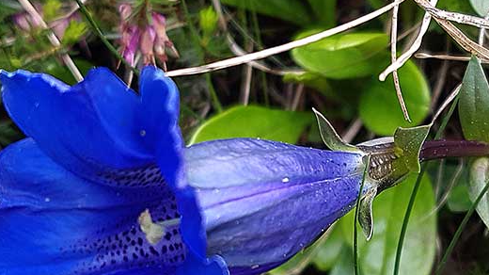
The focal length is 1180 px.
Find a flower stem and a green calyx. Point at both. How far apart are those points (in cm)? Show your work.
Flower stem: at (454, 149), depth ≈ 16.8 cm
Green calyx: at (378, 162), depth ≈ 16.3 cm
Gap in the image plane ≈ 1.1 cm
Depth gap = 16.8 - 16.3 = 0.5 cm
Total distance = √(gap in the image plane² + depth gap²) = √(1.1² + 0.5²) = 1.2 cm
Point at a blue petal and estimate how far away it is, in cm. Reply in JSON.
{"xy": [63, 249], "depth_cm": 16.2}
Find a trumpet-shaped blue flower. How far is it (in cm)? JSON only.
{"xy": [134, 231], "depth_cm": 16.5}
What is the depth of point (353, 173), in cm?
16.1
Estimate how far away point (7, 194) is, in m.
0.160
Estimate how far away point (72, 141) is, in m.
0.151
